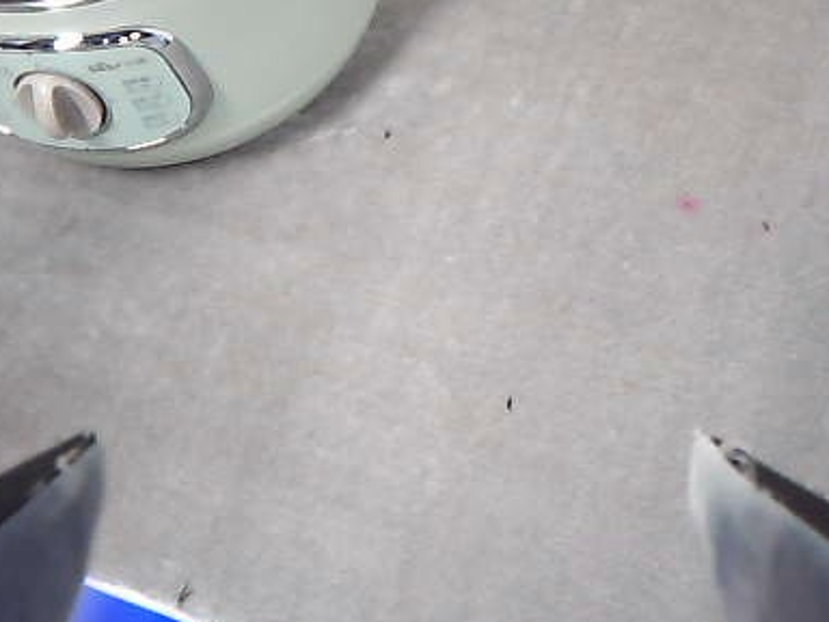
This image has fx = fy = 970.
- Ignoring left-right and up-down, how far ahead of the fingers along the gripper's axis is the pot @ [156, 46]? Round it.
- About 31 cm
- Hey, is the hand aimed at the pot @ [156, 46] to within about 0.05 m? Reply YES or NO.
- NO
